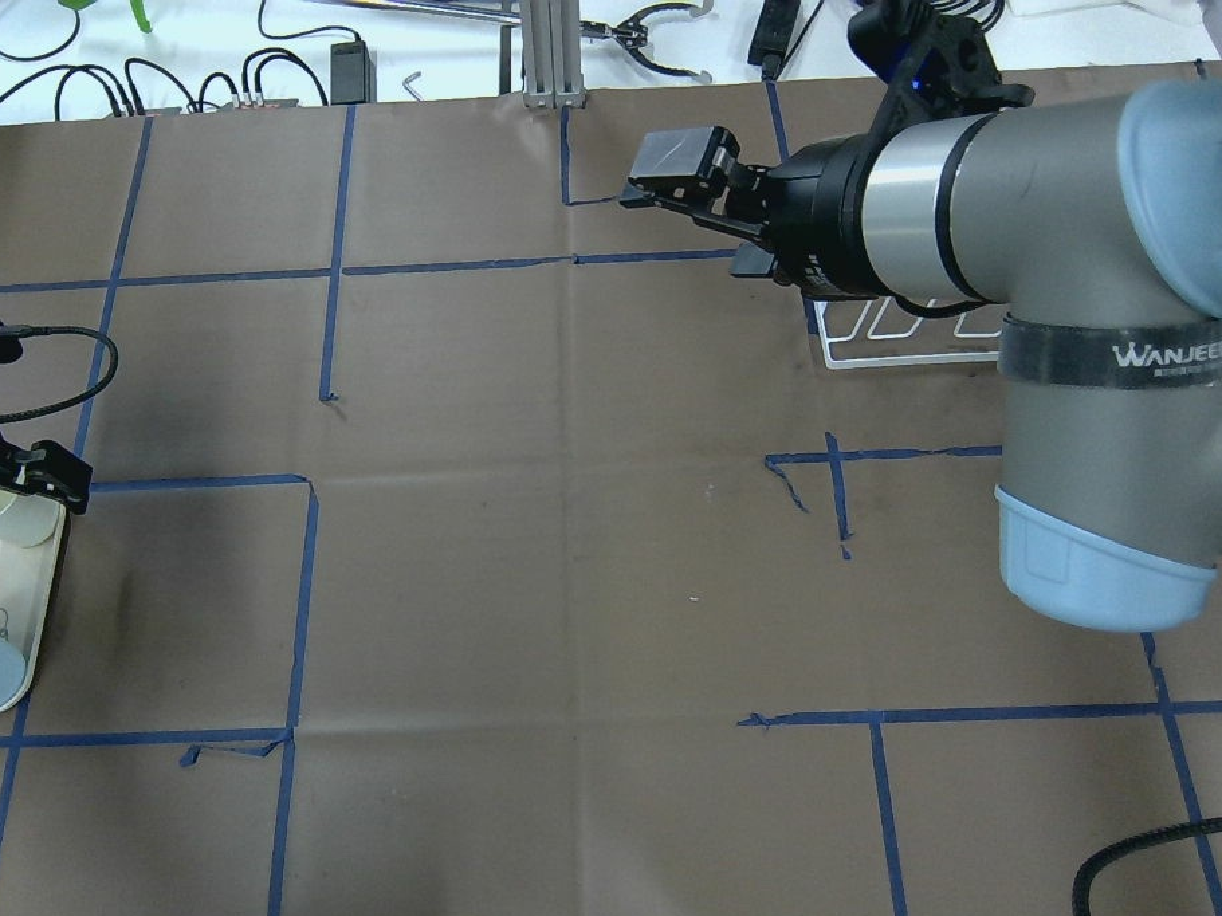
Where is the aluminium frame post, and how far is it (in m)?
(553, 78), 1.029 m
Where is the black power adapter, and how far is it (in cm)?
(353, 65), 121.6 cm
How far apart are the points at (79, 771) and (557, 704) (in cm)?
40.9
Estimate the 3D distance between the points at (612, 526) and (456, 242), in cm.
36.3
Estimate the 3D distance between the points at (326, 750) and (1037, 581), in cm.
60.0
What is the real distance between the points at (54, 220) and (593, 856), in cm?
88.5
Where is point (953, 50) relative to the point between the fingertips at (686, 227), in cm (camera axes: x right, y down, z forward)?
9.9, -4.0, -14.5
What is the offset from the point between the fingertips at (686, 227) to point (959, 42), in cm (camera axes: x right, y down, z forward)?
10.3, -4.5, -14.3
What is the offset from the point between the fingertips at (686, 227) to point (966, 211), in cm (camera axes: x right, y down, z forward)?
7.6, 5.2, -21.2
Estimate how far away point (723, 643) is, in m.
0.806
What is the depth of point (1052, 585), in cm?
35.8
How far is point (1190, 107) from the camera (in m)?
0.294
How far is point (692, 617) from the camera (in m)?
0.822
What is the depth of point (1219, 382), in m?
0.323
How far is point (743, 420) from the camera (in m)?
0.898
